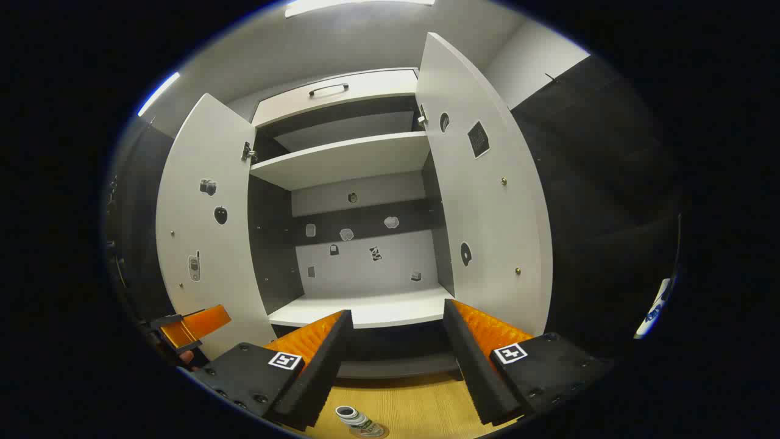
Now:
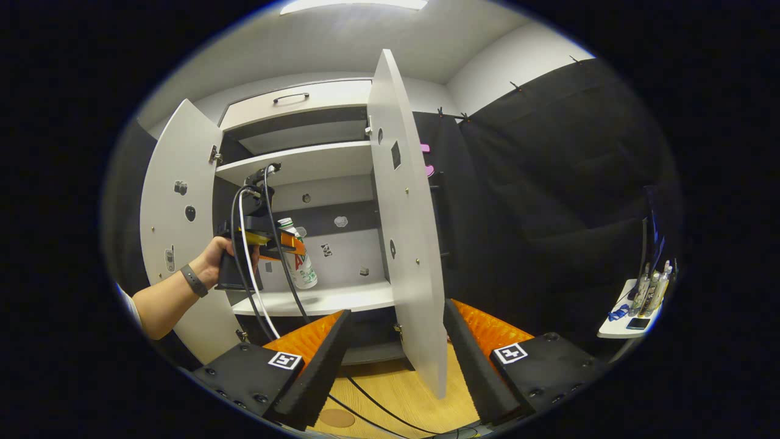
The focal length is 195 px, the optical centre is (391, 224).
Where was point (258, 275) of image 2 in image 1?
[298, 281]
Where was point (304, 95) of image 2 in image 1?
[343, 86]
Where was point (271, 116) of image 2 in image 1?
[308, 109]
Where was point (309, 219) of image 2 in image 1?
[356, 220]
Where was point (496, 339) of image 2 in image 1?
on the gripper
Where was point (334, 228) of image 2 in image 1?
[384, 229]
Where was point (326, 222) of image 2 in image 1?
[375, 224]
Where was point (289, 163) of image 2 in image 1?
[333, 158]
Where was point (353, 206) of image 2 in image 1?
[405, 205]
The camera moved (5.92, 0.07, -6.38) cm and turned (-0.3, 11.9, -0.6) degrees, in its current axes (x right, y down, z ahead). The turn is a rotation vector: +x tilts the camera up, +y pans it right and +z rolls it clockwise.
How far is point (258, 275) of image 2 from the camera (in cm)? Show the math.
In image 1: (298, 281)
Lens distortion: too large to triangulate
Depth ≈ 70.7 cm
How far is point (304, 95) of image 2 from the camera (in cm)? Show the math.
In image 1: (343, 86)
Lens distortion: too large to triangulate
Depth ≈ 46.5 cm
